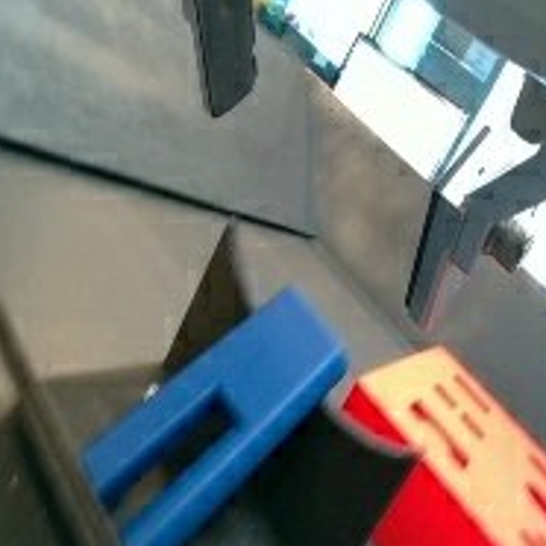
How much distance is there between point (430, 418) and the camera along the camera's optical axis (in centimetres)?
29.4

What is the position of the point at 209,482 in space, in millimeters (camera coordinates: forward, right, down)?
(158, -21, 54)

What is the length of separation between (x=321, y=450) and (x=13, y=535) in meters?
0.112

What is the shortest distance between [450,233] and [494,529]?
171mm

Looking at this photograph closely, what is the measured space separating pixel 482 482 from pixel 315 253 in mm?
376

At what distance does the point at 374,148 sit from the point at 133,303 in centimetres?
46.1

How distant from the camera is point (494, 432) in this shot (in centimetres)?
35.2

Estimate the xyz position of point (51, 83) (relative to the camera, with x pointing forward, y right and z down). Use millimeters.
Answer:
(339, -161, -104)

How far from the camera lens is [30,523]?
6.06 inches

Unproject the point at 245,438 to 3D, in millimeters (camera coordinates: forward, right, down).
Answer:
(167, -10, 45)

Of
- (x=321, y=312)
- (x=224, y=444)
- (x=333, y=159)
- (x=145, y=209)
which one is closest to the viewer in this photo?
(x=224, y=444)

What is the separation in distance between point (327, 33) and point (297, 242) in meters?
2.757

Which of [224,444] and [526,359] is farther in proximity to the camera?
[526,359]

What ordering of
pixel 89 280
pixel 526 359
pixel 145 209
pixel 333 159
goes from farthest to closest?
pixel 333 159, pixel 526 359, pixel 145 209, pixel 89 280

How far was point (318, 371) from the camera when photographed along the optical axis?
0.185 m

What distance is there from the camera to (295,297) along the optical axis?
20.4cm

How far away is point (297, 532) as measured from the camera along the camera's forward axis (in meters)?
0.198

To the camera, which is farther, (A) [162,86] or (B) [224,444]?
(A) [162,86]

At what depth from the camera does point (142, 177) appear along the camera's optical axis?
403mm

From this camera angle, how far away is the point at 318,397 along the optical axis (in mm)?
185

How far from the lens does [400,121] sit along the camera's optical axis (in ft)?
6.575

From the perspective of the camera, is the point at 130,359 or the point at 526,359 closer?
the point at 130,359

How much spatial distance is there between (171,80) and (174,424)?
0.340 meters
